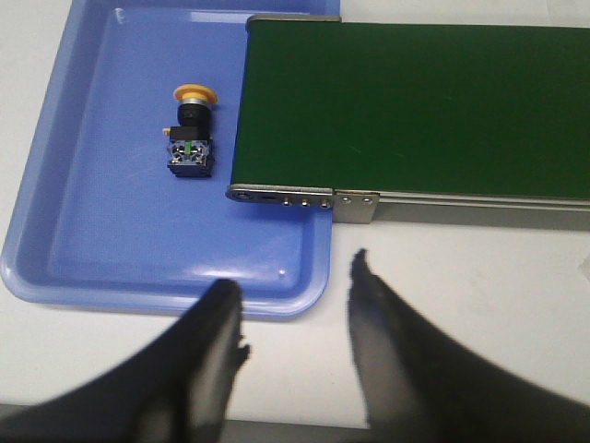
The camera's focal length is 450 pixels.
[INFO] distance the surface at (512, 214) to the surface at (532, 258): 0.04 m
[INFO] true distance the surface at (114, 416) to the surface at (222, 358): 0.04 m
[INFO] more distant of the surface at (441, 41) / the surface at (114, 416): the surface at (441, 41)
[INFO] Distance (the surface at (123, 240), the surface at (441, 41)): 0.31 m
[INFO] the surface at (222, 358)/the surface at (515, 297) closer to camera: the surface at (222, 358)
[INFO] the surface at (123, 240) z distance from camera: 0.39 m
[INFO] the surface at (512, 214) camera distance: 0.36 m
